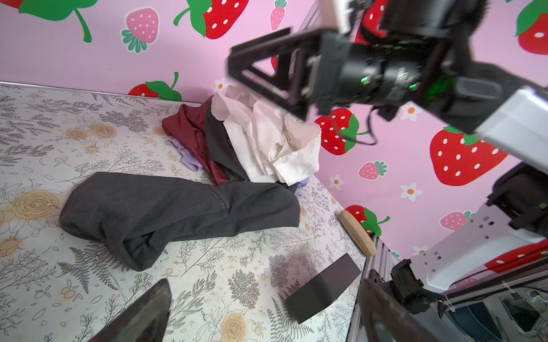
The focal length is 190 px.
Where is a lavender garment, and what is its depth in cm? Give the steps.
Location: (189, 159)
Edge pixels: (170, 141), (199, 169)
Size in the image = √((199 - 170)² + (169 - 141)²) = 40 px
Real size ≈ 9.7 cm
Distance = focal length × real size / size in the image = 190 × 9.7 / 40 = 46.1 cm
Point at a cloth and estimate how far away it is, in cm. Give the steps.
Location: (274, 143)
Edge pixels: (223, 123), (318, 169)
Size in the image = √((318 - 223)² + (169 - 123)²) = 106 px
Real size ≈ 23.2 cm
Distance = focal length × real size / size in the image = 190 × 23.2 / 106 = 41.6 cm
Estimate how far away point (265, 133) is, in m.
0.41
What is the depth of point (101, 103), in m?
0.41
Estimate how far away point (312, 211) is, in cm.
61.2
